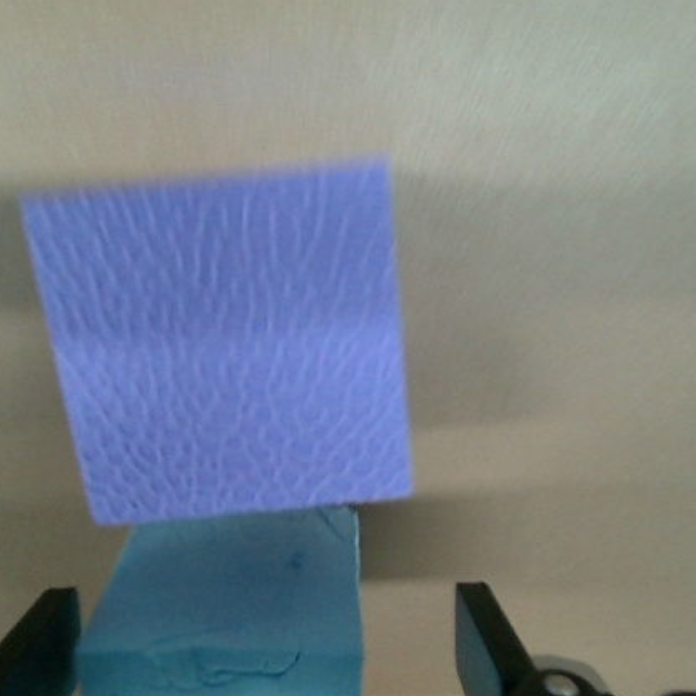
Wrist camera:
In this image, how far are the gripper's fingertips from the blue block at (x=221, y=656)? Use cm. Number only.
4.4

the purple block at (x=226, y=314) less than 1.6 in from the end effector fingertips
nope

